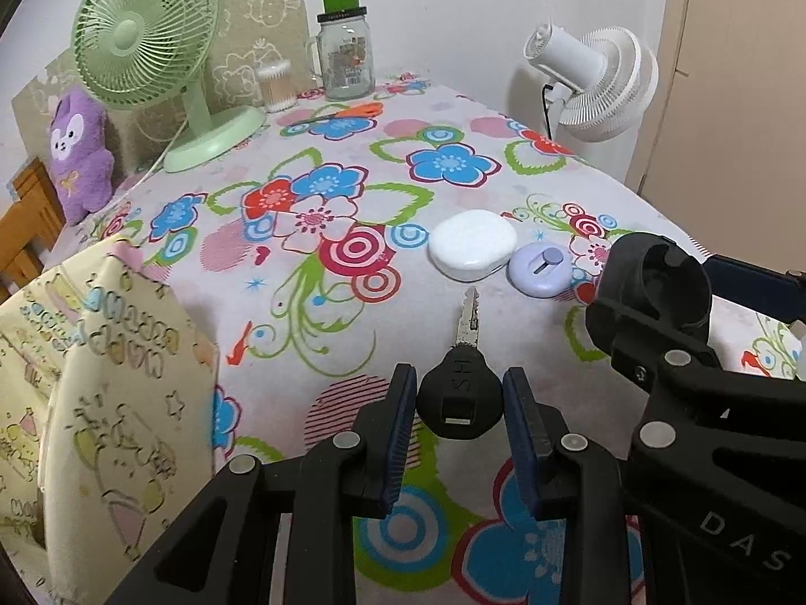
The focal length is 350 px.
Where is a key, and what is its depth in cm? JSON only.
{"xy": [461, 396], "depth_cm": 11.7}
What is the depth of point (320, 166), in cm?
30.9
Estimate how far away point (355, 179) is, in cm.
28.9
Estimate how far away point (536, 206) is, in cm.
26.2
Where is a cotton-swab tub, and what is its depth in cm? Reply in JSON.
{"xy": [277, 87], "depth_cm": 42.3}
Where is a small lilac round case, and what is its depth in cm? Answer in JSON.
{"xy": [540, 270], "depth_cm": 20.4}
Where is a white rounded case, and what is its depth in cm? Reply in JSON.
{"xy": [472, 244], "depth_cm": 20.5}
